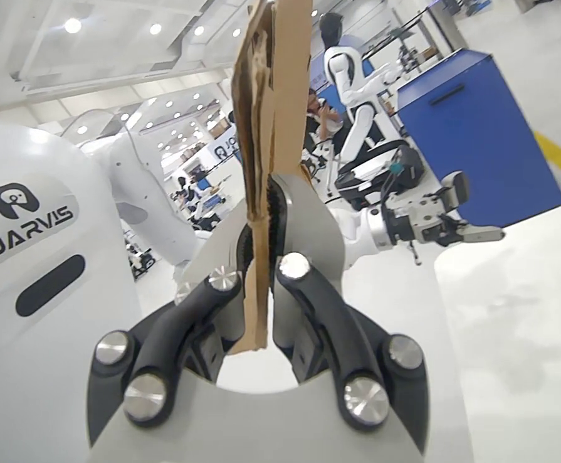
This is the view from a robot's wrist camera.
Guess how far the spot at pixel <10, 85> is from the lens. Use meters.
3.501
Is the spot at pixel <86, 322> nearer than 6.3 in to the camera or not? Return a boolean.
false
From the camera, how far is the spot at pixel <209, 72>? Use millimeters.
6110
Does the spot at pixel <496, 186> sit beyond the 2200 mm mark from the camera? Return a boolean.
false
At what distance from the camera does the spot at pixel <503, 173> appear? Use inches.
54.7
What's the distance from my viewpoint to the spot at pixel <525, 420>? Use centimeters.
37.9
